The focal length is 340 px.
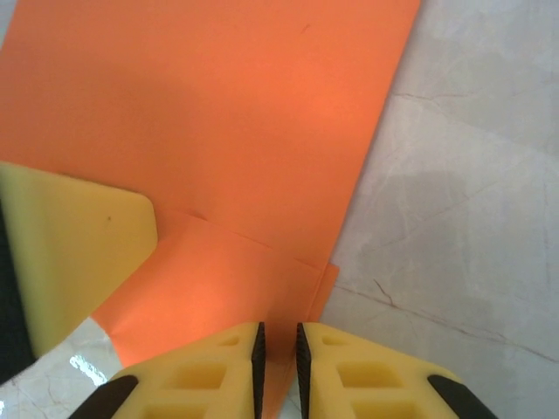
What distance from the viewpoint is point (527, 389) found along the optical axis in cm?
7.9

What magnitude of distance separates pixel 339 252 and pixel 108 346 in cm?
8.8

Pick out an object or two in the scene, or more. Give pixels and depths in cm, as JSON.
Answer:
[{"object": "paper", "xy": [218, 113], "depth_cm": 9.8}]

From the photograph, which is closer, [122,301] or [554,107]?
[554,107]

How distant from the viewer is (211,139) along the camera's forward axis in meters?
0.098

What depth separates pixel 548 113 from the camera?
0.255 feet

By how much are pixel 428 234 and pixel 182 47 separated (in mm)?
86

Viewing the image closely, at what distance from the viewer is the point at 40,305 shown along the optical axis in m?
0.061

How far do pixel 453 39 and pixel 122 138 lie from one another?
97 mm

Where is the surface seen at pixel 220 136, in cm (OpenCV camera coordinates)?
(-1.6, -2.1, 9.8)

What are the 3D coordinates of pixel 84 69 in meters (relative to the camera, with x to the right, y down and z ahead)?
(-0.063, -0.046, 0.112)

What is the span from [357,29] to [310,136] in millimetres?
30

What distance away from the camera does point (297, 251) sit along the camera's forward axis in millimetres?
94

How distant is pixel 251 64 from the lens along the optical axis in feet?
0.313

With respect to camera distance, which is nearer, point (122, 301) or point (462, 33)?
point (462, 33)

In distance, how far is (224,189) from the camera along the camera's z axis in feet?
0.321

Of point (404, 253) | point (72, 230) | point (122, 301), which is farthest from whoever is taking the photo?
point (122, 301)

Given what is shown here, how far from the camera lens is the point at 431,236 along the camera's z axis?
0.086m
